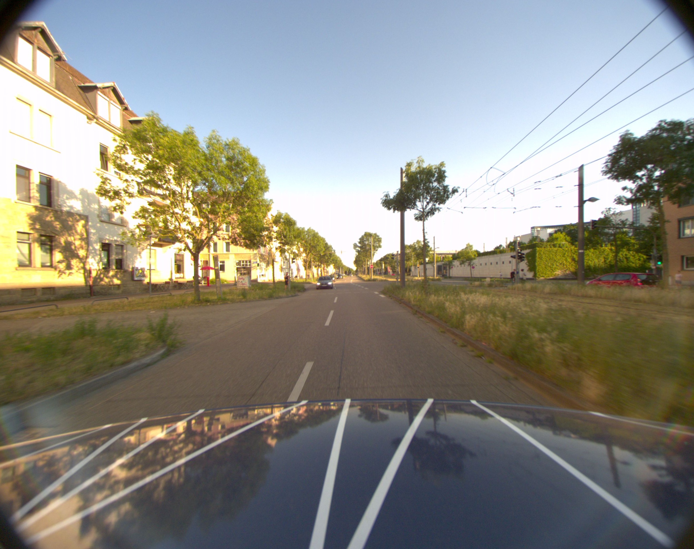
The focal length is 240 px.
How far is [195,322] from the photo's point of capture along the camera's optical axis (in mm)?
8879

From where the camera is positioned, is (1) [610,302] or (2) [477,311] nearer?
(2) [477,311]

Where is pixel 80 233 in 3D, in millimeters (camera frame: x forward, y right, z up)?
(15024, -16496, 2675)

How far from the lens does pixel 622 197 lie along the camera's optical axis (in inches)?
480

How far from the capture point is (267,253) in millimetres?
47160

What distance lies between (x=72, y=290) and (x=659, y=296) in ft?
96.6

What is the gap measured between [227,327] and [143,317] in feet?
14.5

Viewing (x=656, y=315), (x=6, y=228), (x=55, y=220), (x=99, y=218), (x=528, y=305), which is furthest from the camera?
(x=99, y=218)

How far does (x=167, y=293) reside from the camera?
19914mm

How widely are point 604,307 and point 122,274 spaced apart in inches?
1095

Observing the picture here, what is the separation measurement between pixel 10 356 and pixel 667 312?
1796 cm

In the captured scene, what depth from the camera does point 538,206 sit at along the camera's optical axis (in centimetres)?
1612

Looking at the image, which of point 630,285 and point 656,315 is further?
point 630,285

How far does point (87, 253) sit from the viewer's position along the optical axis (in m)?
15.5

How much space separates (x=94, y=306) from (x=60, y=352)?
412 inches

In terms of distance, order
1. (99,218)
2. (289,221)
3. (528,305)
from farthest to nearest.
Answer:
(289,221) → (99,218) → (528,305)

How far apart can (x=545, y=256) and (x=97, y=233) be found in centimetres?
5921

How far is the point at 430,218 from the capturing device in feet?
41.5

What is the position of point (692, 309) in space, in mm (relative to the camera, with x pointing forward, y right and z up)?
(8608, 12167, -1140)

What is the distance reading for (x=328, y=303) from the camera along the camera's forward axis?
44.5 feet

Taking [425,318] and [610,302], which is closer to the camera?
[425,318]

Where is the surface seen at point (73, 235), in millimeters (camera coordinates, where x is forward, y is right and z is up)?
(14681, -16555, 2510)

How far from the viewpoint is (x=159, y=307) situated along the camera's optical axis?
12.0 metres
